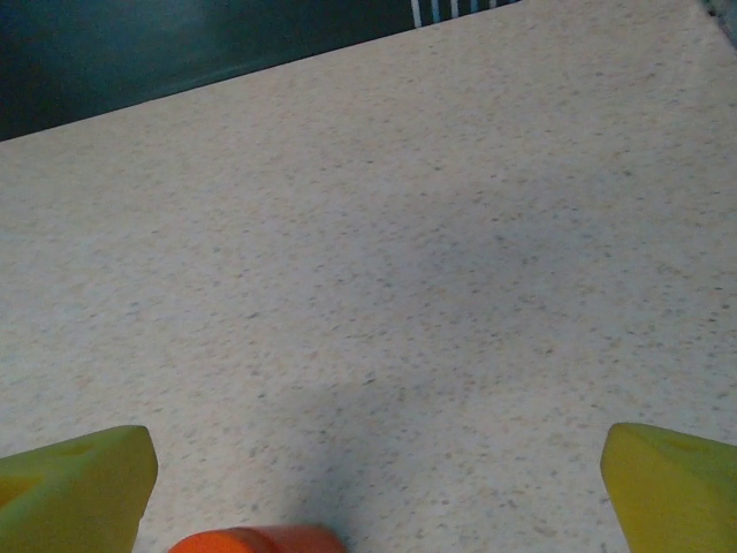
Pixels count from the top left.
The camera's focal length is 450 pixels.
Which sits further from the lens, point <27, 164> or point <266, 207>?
point <27, 164>

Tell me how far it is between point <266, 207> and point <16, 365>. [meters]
0.238

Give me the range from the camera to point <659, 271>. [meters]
0.281

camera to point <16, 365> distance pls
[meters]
0.360

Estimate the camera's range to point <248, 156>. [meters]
0.413

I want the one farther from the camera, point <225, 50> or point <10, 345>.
point <225, 50>

